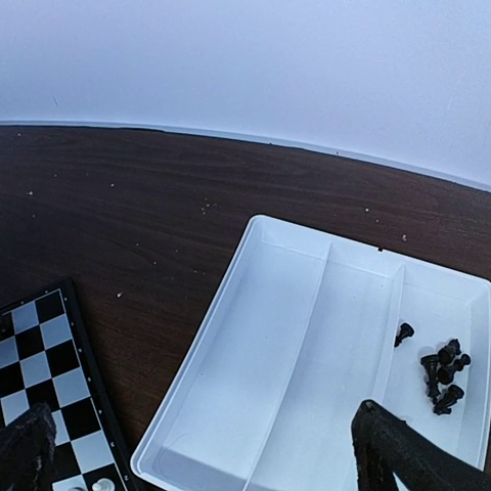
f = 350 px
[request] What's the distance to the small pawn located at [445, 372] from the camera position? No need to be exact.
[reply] I'd estimate 25 cm.
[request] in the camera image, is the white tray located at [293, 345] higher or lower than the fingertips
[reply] The white tray located at [293, 345] is higher in the camera image.
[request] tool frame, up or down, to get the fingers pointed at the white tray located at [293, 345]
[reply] Go down.
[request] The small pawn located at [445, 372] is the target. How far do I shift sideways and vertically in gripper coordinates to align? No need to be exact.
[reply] You'd move 22 cm to the right and 12 cm down.
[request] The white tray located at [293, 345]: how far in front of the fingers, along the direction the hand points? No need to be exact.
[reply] 18 cm from the fingertips.
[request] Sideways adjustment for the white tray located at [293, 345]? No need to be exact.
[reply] 8 cm to the right, roughly.
